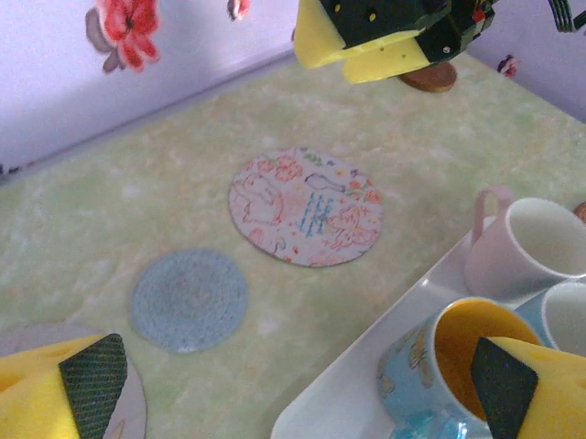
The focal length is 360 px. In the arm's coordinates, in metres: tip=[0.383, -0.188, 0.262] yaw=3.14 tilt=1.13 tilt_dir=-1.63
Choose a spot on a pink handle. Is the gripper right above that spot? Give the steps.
Pink handle: pixel (504, 196)
Spot straight below the gripper: (264, 427)
Gap right in the image ≈ 0.219 m
Gap up in the image ≈ 0.193 m
Image right, in the arm's axes = (cos(yaw), sin(yaw)) = (cos(3.14), sin(3.14)) = (-1.000, 0.002)
Image up, in the arm's axes = (-sin(yaw), cos(yaw)) = (-0.002, -1.000)
Move = gap right × image right + gap up × image up = 0.219 × (-1.000, 0.002) + 0.193 × (-0.002, -1.000) = (-0.219, -0.193) m
Goal = tip + move = (0.383, -0.188) + (-0.219, -0.193) = (0.164, -0.381) m
Length of the move = √((-0.219)² + (-0.193)²) = 0.292 m
Lined up (within 0.02 m)? 0.292 ≥ 0.02, so no
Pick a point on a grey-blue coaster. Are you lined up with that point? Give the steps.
Grey-blue coaster: pixel (189, 297)
Spot straight below the gripper: (264, 427)
Gap right in the image ≈ -0.078 m
Gap up in the image ≈ 0.106 m
Image right, in the arm's axes = (cos(yaw), sin(yaw)) = (cos(3.14), sin(3.14)) = (-1.000, 0.002)
Image up, in the arm's axes = (-sin(yaw), cos(yaw)) = (-0.002, -1.000)
Move = gap right × image right + gap up × image up = -0.078 × (-1.000, 0.002) + 0.106 × (-0.002, -1.000) = (0.078, -0.106) m
Goal = tip + move = (0.383, -0.188) + (0.078, -0.106) = (0.461, -0.294) m
Length of the move = √(0.078² + (-0.106)²) = 0.132 m
Lined up (within 0.02 m)? 0.132 ≥ 0.02, so no
